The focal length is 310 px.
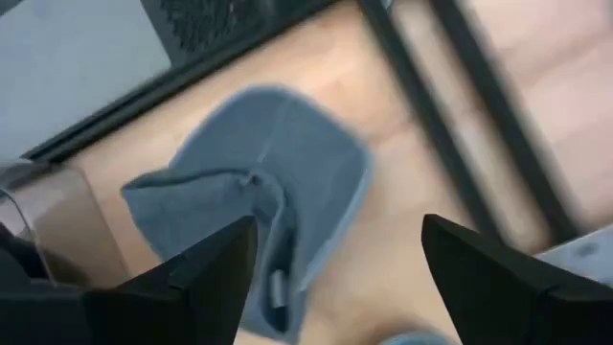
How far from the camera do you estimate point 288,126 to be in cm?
29.7

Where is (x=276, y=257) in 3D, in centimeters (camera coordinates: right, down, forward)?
(-2.8, 7.4, 27.8)

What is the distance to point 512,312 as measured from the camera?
0.063 metres

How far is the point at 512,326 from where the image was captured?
64mm

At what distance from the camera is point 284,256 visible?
0.276 meters

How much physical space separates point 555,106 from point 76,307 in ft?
1.139

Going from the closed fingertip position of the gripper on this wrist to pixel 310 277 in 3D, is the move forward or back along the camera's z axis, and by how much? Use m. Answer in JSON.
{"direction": "forward", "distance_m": 0.138}

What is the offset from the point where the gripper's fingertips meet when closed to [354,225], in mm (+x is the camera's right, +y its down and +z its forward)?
(36, 31, 196)

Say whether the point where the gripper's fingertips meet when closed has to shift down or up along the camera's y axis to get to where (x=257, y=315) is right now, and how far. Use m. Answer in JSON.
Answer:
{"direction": "down", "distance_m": 0.116}

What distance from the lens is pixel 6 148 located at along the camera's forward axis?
1.197 ft

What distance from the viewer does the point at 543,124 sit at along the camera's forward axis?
0.884ft

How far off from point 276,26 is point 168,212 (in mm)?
206

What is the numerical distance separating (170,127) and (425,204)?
277mm

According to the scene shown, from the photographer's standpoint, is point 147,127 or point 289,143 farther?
point 147,127

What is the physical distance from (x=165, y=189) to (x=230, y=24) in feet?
0.590

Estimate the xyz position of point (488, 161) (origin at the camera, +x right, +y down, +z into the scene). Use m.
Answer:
(0.164, -0.013, 0.276)

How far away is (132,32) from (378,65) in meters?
0.272

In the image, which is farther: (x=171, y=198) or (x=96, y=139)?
(x=96, y=139)

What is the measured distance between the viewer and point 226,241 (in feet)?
0.269

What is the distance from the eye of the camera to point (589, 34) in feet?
0.869

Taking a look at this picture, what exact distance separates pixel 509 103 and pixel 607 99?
8.1cm

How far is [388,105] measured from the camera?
29.7 cm

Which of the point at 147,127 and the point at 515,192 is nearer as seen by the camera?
the point at 515,192

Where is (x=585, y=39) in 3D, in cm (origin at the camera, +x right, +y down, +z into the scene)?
(24.2, -11.9, 26.5)

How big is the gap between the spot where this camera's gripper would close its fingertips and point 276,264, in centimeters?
18.4
